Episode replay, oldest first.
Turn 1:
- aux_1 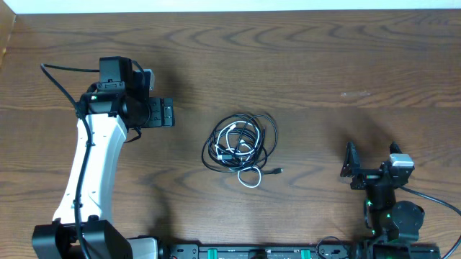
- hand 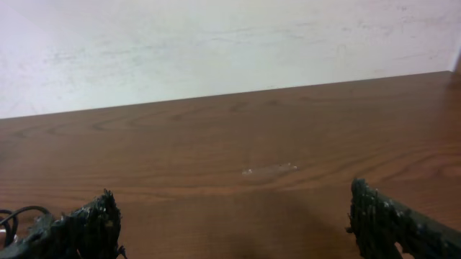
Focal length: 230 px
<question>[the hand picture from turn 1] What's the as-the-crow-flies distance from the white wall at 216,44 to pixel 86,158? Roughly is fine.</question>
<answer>Roughly 37 cm.</answer>
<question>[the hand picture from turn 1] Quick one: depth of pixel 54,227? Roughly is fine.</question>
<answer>Roughly 7 cm.</answer>
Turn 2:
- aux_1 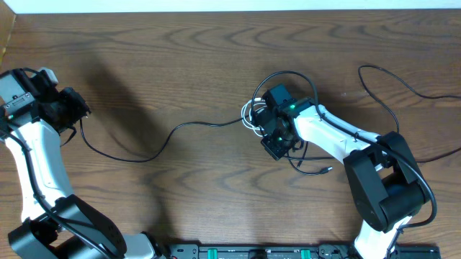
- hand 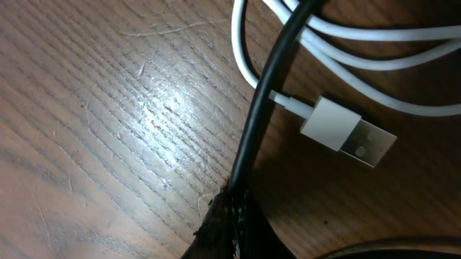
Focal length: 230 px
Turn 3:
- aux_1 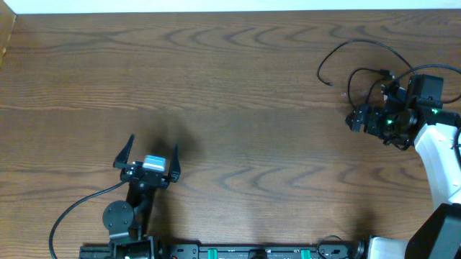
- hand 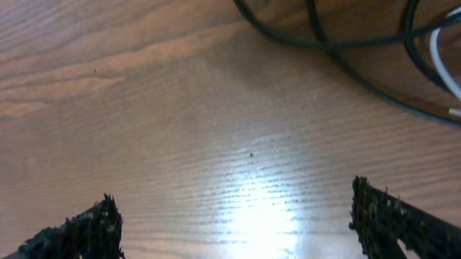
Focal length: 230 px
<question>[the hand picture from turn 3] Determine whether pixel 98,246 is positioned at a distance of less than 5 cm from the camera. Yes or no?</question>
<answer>No.</answer>
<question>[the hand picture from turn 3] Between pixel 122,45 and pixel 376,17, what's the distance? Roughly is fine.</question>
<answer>Roughly 20 cm.</answer>
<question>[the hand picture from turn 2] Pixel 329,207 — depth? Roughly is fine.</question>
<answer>Roughly 9 cm.</answer>
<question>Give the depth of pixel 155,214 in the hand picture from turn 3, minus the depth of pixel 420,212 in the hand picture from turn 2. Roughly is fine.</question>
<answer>14 cm.</answer>
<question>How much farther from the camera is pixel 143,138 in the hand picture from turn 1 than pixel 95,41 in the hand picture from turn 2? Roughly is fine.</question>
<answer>39 cm.</answer>
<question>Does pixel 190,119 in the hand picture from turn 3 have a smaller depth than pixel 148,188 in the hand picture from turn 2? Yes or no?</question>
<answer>No.</answer>
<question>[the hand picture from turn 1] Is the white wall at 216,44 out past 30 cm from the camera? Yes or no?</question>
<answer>Yes.</answer>
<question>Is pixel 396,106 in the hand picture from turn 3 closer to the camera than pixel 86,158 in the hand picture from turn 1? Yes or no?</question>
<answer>Yes.</answer>
